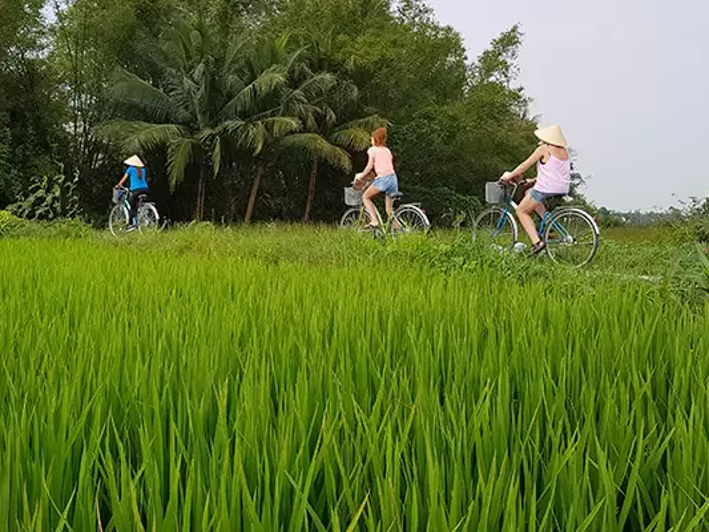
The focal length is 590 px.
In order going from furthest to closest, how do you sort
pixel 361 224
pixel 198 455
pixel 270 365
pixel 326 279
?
pixel 361 224 > pixel 326 279 > pixel 270 365 > pixel 198 455

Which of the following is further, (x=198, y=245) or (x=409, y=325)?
(x=198, y=245)

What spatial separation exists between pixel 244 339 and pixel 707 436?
1015mm

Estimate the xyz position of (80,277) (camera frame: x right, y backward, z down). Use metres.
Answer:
(-1.34, -2.82, 0.06)

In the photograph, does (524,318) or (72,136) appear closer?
(524,318)

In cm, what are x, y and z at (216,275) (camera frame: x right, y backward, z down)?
(-73, -308, 5)

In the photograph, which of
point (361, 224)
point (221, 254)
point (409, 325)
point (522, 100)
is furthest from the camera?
point (522, 100)

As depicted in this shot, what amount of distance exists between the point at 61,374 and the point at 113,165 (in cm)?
1583

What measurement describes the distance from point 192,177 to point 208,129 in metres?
2.88

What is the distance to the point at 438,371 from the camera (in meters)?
1.24

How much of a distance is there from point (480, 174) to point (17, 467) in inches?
742

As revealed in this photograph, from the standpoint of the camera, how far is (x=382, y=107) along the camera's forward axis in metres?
16.5

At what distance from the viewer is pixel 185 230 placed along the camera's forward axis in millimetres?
7786

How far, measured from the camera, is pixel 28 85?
46.7 ft

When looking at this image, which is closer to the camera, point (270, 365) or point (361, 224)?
point (270, 365)

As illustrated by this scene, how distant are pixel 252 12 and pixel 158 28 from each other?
276cm

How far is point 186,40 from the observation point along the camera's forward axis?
13.8m

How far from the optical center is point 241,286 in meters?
2.59

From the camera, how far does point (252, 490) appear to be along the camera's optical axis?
0.71 metres

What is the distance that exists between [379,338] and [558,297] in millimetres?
1066

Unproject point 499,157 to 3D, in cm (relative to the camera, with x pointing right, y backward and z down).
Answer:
(445, -1884, -335)

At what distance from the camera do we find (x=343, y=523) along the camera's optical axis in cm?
64

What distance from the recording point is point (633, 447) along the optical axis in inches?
33.1
